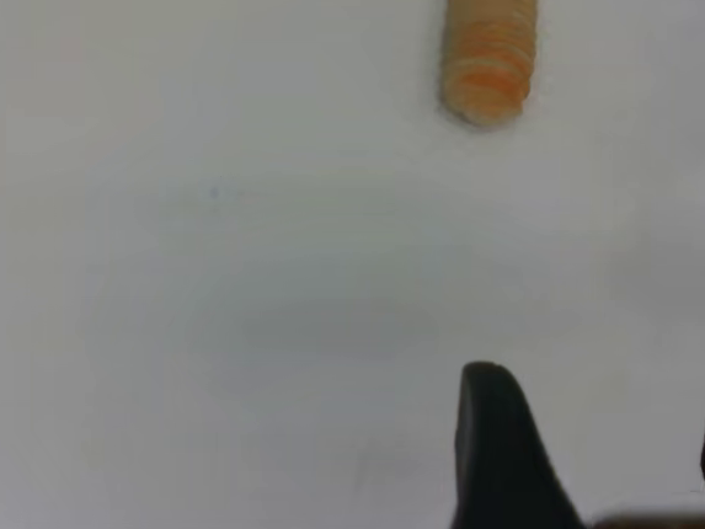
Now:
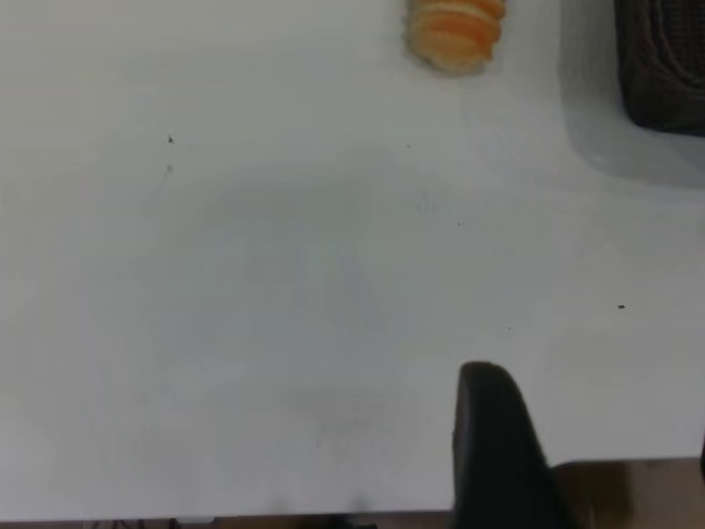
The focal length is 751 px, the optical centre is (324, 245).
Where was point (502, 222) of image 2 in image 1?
[536, 262]
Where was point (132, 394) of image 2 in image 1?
[169, 420]
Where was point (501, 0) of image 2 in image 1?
[530, 58]
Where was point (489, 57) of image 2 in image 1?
[519, 111]
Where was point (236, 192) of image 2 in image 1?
[276, 231]
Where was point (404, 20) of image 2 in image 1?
[437, 79]
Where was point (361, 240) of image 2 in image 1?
[396, 277]
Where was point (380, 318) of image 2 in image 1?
[416, 351]
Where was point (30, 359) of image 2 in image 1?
[71, 385]
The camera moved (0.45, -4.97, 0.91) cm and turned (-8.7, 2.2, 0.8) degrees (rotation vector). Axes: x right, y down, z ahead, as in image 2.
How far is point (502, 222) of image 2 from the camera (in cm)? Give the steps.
Match in image 1: (536, 262)
Lens distortion: small
With the camera's turn undone = (536, 262) rotated by (8.7, -2.2, -0.8) degrees = (506, 145)
Disparity in y = 145 - 222 = -77 px
Pixels from centre = 145 - 245 = -100 px
Depth = (focal length × move down - pixels from centre × move ahead) / disparity = (751 × (-4.97) - (-100) × 0.91) / (-77) = (-3732.47 - (-91)) / (-77) = -3641.47 / (-77) = 47.3 cm
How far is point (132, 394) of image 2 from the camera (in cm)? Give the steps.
Match in image 1: (169, 420)
Lens distortion: small
With the camera's turn undone = (169, 420) rotated by (8.7, -2.2, -0.8) degrees = (144, 306)
Disparity in y = 306 - 394 = -88 px
Pixels from centre = 306 - 245 = 61 px
Depth = (focal length × move down - pixels from centre × move ahead) / disparity = (751 × (-4.97) - 61 × 0.91) / (-88) = (-3732.47 - 55.51) / (-88) = -3787.98 / (-88) = 43.0 cm
